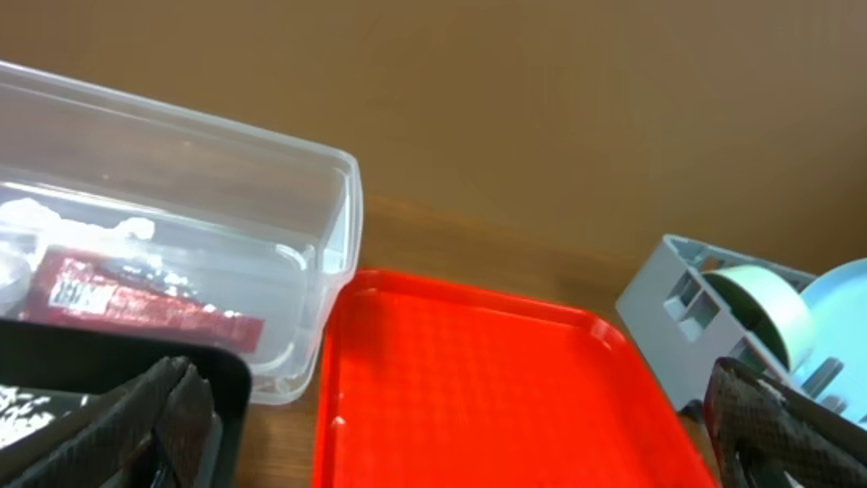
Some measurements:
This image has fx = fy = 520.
> Along the tool's pointing axis, how far past the tip is the black tray at pixel (7, 352)? (in cm)
14.0 centimeters
> Give the horizontal offset in the image from the fingertips to the black tray at pixel (7, 352). (in cm)
24.2 centimeters to the left
> By how much should the gripper move forward to bring its tips level with the red wrapper at pixel (82, 298)? (in cm)
18.0 centimeters
> Operator check: the red wrapper at pixel (82, 298) left or right of TCP?
left
